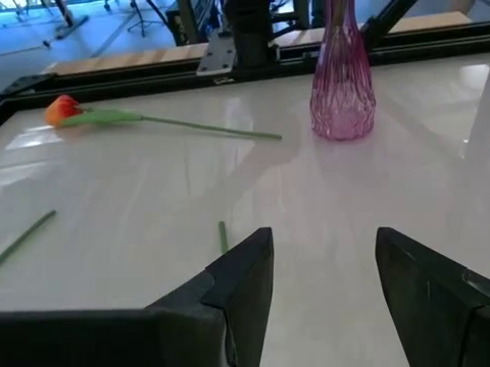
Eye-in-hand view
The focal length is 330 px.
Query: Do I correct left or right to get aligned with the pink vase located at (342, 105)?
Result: right
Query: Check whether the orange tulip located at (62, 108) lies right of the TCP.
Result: no
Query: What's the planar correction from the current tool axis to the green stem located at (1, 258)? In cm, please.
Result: left by 25cm and down by 9cm
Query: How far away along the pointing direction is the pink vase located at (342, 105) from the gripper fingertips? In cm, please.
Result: 23cm
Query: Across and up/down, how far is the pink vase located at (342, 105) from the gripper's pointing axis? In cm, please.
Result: right by 4cm and up by 2cm
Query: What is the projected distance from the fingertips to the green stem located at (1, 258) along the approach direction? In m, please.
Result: 0.14m
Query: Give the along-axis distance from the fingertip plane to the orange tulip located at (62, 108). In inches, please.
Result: 13in
